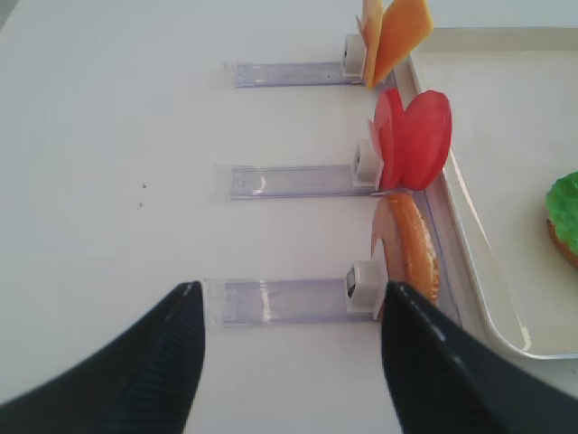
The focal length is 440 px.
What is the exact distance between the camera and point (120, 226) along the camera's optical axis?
369 millimetres

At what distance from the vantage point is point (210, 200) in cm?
38.4

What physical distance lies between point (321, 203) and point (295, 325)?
4.35 inches

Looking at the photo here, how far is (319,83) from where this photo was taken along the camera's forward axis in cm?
47.6

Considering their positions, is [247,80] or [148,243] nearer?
[148,243]

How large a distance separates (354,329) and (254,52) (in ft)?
1.09

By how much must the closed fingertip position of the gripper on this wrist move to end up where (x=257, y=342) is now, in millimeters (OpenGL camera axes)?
(-24, -73, -191)

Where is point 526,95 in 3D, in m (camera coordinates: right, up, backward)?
(0.245, 0.106, -0.461)

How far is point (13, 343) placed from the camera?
313 millimetres

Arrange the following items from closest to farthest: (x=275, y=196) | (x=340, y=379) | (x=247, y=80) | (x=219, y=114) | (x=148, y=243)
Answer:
(x=340, y=379)
(x=148, y=243)
(x=275, y=196)
(x=219, y=114)
(x=247, y=80)

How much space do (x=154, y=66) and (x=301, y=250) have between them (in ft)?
0.92

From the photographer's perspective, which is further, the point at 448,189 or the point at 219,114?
the point at 219,114

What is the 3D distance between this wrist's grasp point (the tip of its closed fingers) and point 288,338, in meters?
0.20

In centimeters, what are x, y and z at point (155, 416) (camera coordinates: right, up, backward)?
(-2.5, -4.0, -8.2)

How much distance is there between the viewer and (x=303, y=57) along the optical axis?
50.3cm

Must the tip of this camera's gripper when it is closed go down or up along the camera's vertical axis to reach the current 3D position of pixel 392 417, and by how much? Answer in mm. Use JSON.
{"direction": "down", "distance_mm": 112}

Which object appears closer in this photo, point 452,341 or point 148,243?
point 452,341

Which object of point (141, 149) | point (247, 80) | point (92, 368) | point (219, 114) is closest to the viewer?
point (92, 368)

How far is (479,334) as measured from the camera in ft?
1.03

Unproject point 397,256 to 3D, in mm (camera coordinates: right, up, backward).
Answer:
(62, -34, -257)

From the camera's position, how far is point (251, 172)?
1.323 feet

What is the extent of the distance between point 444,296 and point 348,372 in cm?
9.3

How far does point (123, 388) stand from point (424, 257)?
199mm

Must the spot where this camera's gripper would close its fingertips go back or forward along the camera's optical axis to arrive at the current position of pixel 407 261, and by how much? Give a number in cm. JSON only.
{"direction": "forward", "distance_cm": 12.3}

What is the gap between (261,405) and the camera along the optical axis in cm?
28.9

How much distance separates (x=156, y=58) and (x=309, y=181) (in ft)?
0.80

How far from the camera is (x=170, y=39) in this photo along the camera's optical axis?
0.52 m
